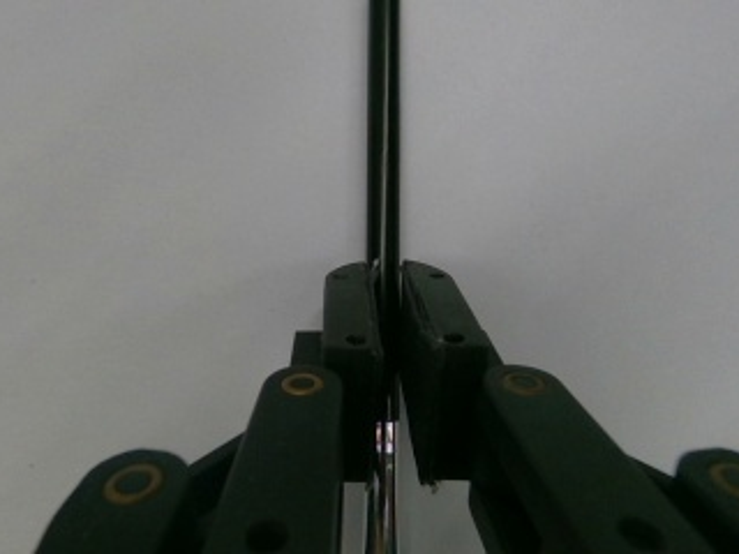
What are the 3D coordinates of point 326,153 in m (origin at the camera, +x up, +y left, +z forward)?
(0.029, 0.010, 0.115)

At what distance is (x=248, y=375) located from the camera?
0.360ft

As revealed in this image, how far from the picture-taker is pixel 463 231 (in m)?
0.115

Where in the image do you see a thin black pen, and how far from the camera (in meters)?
(382, 139), 0.114 meters

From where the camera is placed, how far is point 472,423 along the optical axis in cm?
7.5

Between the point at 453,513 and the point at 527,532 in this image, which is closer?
the point at 527,532

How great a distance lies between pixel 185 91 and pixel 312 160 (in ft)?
0.114

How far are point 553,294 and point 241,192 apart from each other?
74mm

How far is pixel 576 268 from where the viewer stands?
4.54 inches

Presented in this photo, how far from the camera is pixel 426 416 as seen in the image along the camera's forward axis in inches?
3.00

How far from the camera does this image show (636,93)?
12.0 centimetres

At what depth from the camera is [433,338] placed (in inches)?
2.96

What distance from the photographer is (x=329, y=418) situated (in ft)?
0.200

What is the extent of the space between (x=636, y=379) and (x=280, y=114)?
0.100 m

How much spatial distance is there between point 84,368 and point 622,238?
124 mm

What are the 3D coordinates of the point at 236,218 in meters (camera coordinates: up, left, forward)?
(0.013, 0.031, 0.113)

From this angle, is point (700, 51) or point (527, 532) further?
point (700, 51)

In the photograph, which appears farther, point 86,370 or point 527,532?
point 86,370
